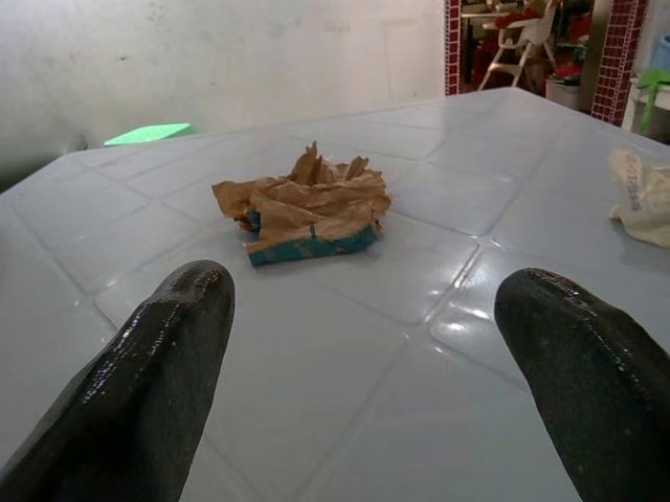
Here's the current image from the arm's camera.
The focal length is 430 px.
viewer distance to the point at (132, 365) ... 6.4cm
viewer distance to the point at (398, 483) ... 15.6cm
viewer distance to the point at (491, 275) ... 26.4cm
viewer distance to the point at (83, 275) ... 32.9cm
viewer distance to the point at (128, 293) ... 29.7cm
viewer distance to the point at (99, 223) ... 42.0cm
